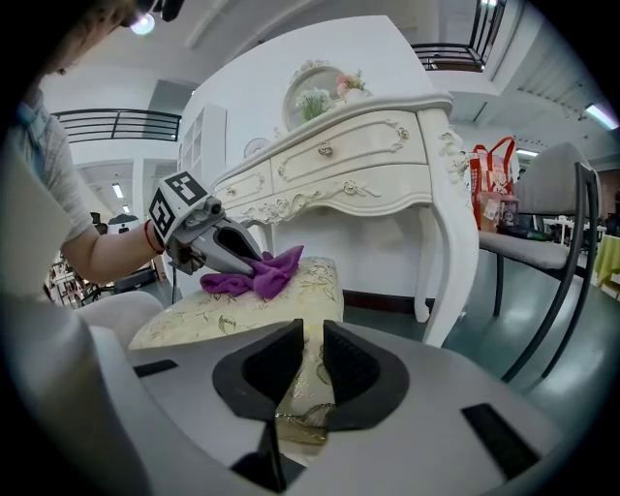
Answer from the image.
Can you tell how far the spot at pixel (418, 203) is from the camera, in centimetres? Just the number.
24.8
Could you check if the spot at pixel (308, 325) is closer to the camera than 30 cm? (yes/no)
Yes
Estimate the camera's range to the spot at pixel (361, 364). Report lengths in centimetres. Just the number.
6.3
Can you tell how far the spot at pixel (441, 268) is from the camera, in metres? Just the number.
0.520
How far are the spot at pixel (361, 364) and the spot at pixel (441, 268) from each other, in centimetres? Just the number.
70.6
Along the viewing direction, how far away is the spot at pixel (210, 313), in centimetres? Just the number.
13.4
